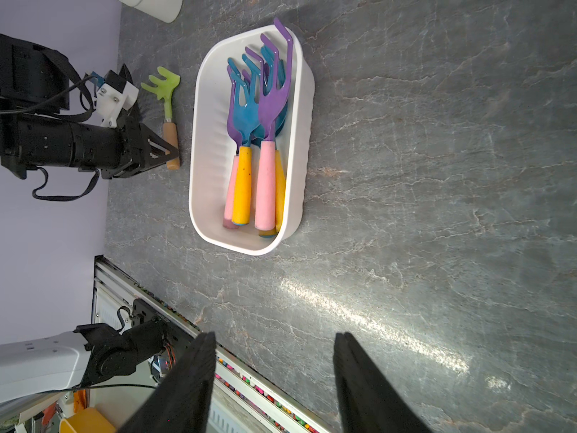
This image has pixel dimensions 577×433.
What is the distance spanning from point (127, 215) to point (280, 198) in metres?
0.435

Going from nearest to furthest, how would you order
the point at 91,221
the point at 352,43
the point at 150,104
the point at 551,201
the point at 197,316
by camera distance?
1. the point at 551,201
2. the point at 352,43
3. the point at 197,316
4. the point at 150,104
5. the point at 91,221

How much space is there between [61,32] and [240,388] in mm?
732

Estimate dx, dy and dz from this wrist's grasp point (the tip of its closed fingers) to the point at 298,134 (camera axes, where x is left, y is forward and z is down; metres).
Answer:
(-0.016, 0.162, -0.130)

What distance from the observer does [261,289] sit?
0.362 metres

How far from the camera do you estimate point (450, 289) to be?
25.4cm

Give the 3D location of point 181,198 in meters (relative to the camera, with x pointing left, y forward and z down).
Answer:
(0.201, 0.440, -0.033)

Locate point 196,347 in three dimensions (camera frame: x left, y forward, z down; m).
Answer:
(0.032, 0.081, 0.041)

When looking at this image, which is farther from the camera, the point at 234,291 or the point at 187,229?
the point at 187,229

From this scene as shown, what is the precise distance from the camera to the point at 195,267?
43.0cm

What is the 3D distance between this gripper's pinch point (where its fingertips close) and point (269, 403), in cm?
34.4

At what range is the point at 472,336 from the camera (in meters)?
0.247

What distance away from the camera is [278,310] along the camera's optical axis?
350 millimetres

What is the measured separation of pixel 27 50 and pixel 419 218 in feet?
1.464

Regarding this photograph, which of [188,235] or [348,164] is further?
[188,235]

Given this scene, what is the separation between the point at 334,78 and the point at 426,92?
103 mm

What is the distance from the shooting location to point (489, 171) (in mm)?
236

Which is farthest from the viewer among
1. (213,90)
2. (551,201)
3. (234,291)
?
(234,291)

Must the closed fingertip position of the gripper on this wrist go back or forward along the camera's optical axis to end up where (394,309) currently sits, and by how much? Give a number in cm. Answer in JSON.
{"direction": "forward", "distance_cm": 18.2}

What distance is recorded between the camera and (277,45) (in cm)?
27.8

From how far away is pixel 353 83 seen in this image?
0.288m

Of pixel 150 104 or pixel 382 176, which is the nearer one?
pixel 382 176

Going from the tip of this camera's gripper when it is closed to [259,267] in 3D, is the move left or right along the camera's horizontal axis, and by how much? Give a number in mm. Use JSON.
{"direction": "left", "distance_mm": 39}

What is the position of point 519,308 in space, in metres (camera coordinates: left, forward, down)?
(-0.203, 0.231, 0.075)

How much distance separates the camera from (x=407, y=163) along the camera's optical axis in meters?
0.266

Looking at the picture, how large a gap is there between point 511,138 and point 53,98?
465mm

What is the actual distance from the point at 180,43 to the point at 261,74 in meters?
0.242
